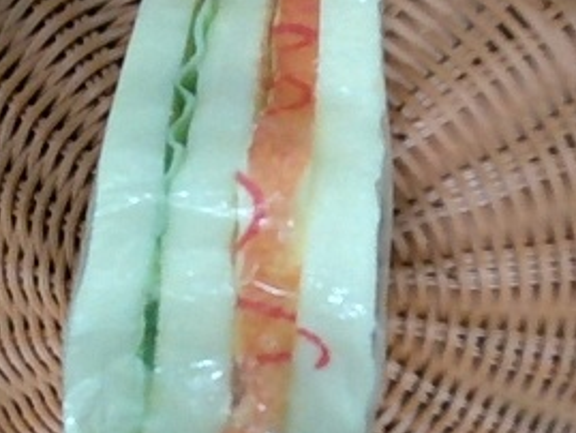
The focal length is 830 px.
depth of the spot at (358, 35)
I need it in mm. Answer in JSON. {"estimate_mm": 159}
depth of the spot at (380, 61)
I need it in mm. Answer in JSON. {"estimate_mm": 157}
depth of the spot at (174, 63)
I need it in mm. Answer in JSON. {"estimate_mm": 158}
depth of the spot at (142, 412)
I need it in mm. Answer in JSON. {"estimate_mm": 130}
depth of the spot at (65, 121)
I need it in mm. Answer in JSON. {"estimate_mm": 223}
